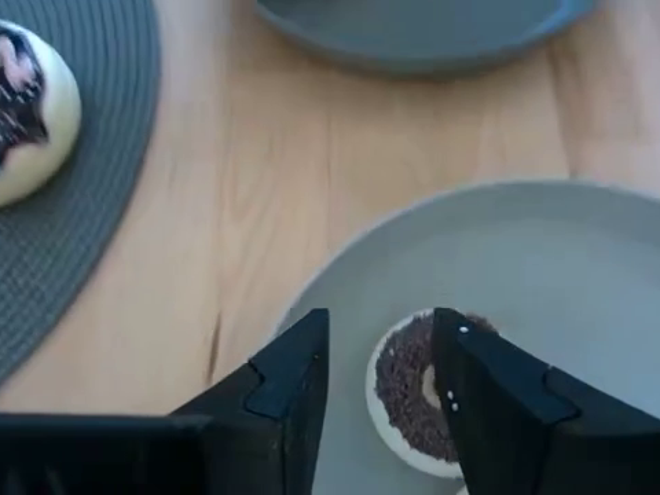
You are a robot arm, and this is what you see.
The spot at pixel (81, 88) is more remote from the camera than the chocolate-sprinkled donut located at (417, 410) by 7.2 centimeters.
Between the spot at pixel (545, 198) and the spot at pixel (285, 37), the one lying at greater depth is the spot at pixel (285, 37).
From the camera's viewpoint, the closer of the spot at pixel (565, 293) and the spot at pixel (270, 44) is the spot at pixel (565, 293).
The straight-line distance between the spot at pixel (426, 249) and the spot at pixel (565, 293) is 5.1 centimeters.
The image puts the spot at pixel (426, 249) at a depth of 16.1 centimeters.
The straight-line distance between the chocolate-sprinkled donut located at (417, 410) and the spot at pixel (285, 37) is 17.0 centimeters.
The straight-line distance between the spot at pixel (619, 180) and the spot at pixel (545, 198) is 4.2 centimeters.
